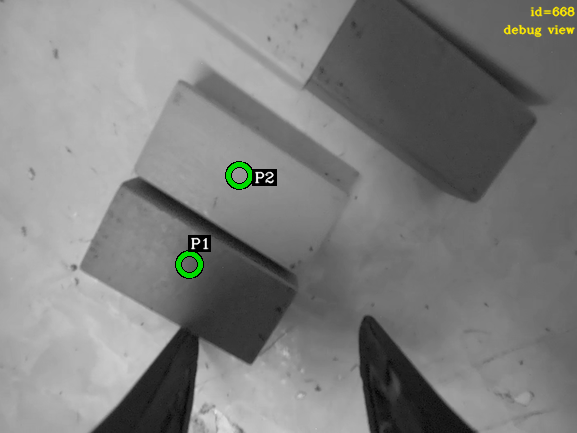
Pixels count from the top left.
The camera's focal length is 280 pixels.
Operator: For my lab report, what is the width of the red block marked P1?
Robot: 1.2 inches
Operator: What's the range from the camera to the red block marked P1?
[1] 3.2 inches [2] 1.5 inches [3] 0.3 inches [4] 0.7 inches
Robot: 1
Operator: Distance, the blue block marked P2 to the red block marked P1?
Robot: 1.1 inches
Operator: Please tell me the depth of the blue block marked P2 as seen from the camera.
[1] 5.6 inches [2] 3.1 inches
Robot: 2
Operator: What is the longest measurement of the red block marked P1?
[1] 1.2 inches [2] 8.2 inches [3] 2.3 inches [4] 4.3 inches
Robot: 3
